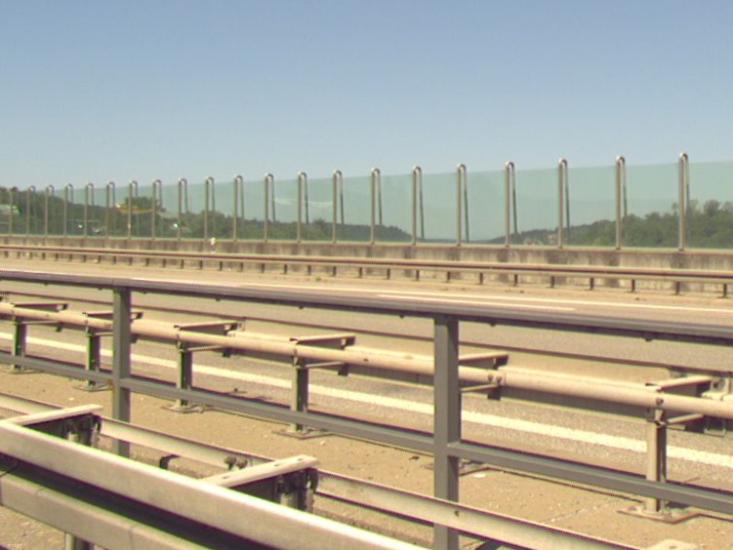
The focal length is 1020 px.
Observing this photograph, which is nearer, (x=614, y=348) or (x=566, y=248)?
(x=614, y=348)

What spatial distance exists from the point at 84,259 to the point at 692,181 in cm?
2958

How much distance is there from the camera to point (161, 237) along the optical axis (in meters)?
45.1

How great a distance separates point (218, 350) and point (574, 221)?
22560 mm

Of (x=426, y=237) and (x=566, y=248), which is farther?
(x=426, y=237)

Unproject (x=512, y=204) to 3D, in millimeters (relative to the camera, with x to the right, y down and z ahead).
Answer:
(4360, -2015, 30143)

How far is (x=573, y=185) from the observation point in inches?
1139

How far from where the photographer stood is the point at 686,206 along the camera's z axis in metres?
25.6

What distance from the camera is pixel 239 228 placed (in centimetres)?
4068

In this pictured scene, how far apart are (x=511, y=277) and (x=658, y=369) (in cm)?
1758

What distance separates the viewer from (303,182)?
3765cm

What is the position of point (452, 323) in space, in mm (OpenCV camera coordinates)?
(1514, 816, 17825)

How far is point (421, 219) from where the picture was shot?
1311 inches

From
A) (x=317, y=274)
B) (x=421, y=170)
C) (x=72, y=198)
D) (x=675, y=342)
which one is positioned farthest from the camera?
(x=72, y=198)

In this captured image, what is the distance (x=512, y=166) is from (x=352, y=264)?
6572 mm

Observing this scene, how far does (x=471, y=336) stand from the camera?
602 inches

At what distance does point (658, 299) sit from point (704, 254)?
5.89 feet

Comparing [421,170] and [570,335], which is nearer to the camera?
[570,335]

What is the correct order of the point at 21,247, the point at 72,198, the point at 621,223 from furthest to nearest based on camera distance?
the point at 21,247 > the point at 72,198 > the point at 621,223

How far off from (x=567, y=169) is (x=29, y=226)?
3392 centimetres

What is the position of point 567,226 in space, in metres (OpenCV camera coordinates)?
(5.73, -1.33, 28.70)

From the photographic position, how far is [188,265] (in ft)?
134

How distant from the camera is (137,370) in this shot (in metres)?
10.9
